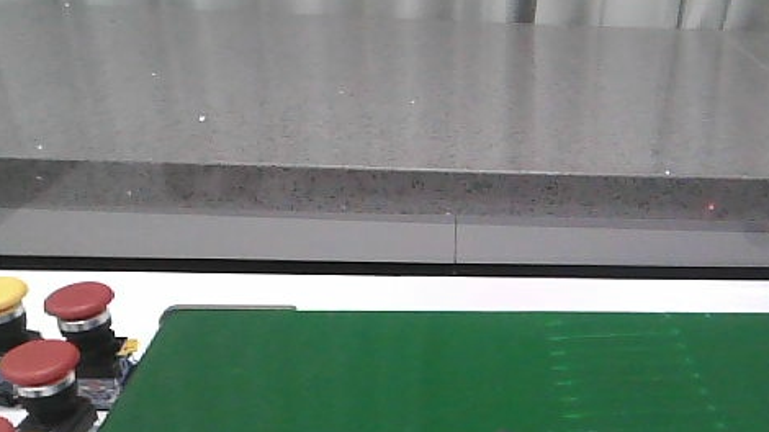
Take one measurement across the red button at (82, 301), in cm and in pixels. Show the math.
Actual size ≈ 3.7 cm
Opposite edges: (46, 301), (112, 301)
Apparent size = 112 − 46 = 66 px
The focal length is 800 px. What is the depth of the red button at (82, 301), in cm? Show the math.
Distance from the camera = focal length × actual size / apparent size = 800 × 3.7 / 66 = 44.8 cm
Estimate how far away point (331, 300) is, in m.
0.637
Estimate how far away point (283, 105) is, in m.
0.766
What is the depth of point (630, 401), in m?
0.420
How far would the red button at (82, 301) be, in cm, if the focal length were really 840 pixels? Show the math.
Distance from the camera = focal length × actual size / apparent size = 840 × 3.7 / 66 = 47.1 cm
